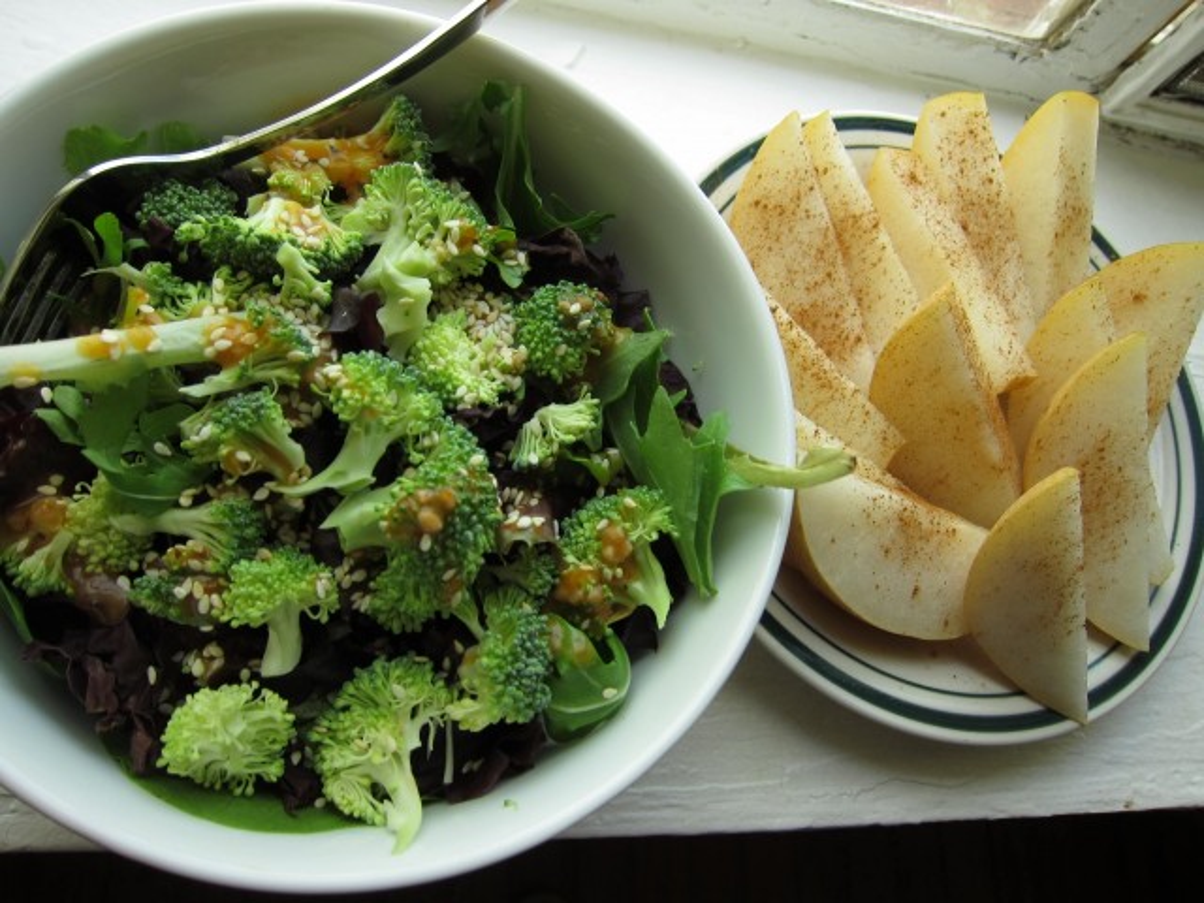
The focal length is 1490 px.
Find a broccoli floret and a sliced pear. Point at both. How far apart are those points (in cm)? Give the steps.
Broccoli floret: pixel (426, 531), depth ~ 27.7 cm
Sliced pear: pixel (1107, 480), depth ~ 38.2 cm
Offset across the image ~ 16.2 cm
Depth offset = 38.2 - 27.7 = 10.5 cm
Distance = sqrt(offset across the image**2 + depth offset**2) = sqrt(16.2**2 + 10.5**2) = 19.3 cm
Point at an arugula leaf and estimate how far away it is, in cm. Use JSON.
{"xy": [689, 452], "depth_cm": 30.5}
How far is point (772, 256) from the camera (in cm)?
37.4
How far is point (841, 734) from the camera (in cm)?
36.4
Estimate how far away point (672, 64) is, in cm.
41.7
